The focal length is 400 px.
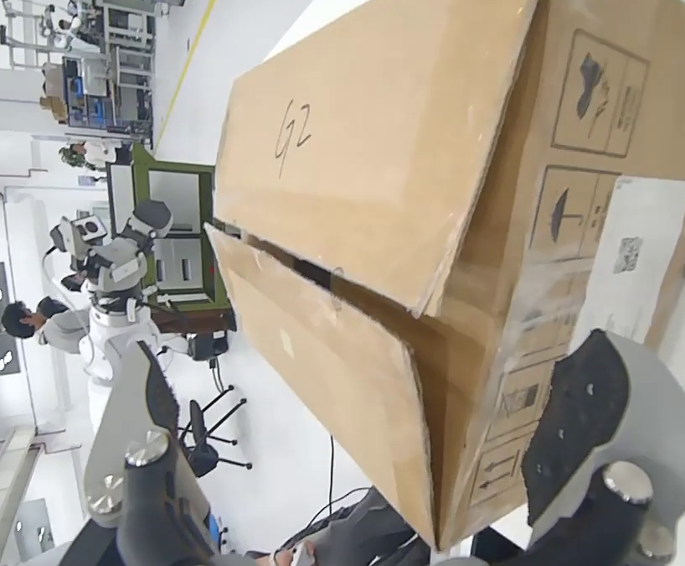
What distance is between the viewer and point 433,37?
5.43 inches

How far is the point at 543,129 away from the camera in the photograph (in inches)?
4.53

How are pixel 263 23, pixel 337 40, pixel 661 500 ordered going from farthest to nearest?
pixel 263 23, pixel 337 40, pixel 661 500

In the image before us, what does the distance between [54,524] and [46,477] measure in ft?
2.10

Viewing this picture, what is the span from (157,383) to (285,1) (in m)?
2.63

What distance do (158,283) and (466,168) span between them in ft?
7.20

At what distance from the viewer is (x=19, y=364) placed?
17.692 ft

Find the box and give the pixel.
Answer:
(376, 149)

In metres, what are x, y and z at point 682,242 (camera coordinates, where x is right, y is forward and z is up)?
(0.170, 0.189, 0.021)

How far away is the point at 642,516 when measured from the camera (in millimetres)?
57

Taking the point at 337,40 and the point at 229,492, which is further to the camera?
the point at 229,492

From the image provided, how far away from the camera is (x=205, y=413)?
3.76m

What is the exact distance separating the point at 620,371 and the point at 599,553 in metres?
0.04

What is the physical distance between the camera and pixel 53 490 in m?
5.09

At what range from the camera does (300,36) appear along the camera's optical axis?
0.61 metres

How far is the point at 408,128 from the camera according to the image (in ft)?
0.47

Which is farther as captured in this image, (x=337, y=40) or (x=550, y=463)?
(x=337, y=40)

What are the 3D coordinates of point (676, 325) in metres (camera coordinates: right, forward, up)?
(0.196, 0.217, -0.024)
